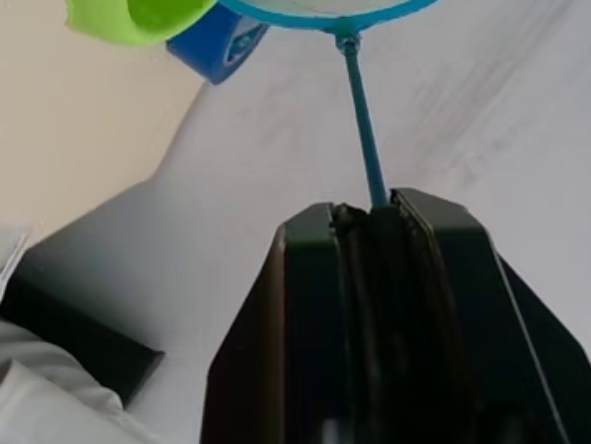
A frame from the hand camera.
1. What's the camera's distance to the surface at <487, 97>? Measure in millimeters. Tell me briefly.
696 mm from the camera.
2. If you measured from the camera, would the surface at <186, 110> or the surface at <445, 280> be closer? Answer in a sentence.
The closer one is the surface at <445, 280>.
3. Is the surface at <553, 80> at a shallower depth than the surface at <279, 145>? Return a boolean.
true
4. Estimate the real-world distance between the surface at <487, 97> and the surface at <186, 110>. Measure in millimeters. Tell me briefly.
Estimated: 336 mm.
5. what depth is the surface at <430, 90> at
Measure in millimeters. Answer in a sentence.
The depth is 710 mm.
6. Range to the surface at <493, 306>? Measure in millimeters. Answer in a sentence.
I'd estimate 65 mm.
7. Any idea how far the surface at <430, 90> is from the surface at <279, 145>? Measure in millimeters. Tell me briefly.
Close to 187 mm.
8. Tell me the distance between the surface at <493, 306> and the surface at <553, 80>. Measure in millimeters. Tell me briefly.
Close to 673 mm.
